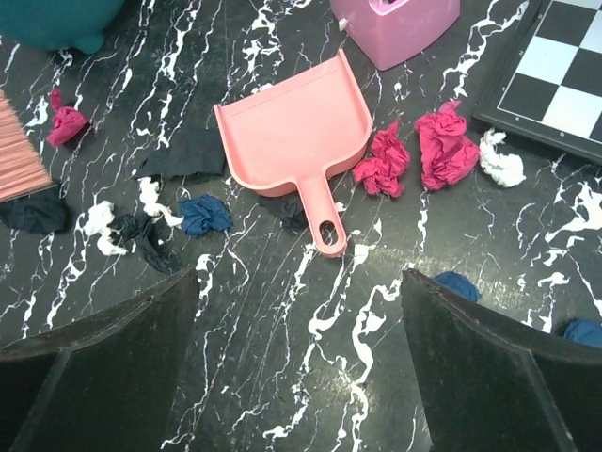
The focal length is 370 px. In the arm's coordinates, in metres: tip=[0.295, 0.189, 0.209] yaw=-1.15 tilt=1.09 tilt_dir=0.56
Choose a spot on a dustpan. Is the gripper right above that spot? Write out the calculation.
Dustpan: pixel (299, 132)
Spot straight below the gripper: (354, 295)
Offset right in the picture ~ -0.051 m
Offset up in the picture ~ 0.161 m
Picture right, in the arm's axes = (cos(yaw), sin(yaw)) = (cos(-1.15), sin(-1.15)) = (0.408, -0.913)
Picture up, in the arm's axes = (-sin(yaw), cos(yaw)) = (0.913, 0.408)
Move = offset right * picture right + offset up * picture up = -0.051 * (0.408, -0.913) + 0.161 * (0.913, 0.408) = (0.126, 0.112) m
Goal = tip + move = (0.295, 0.189) + (0.126, 0.112) = (0.421, 0.301) m
Length of the move = sqrt(0.126**2 + 0.112**2) = 0.169 m
Lined up (within 0.02 m)? 0.169 >= 0.02, so no
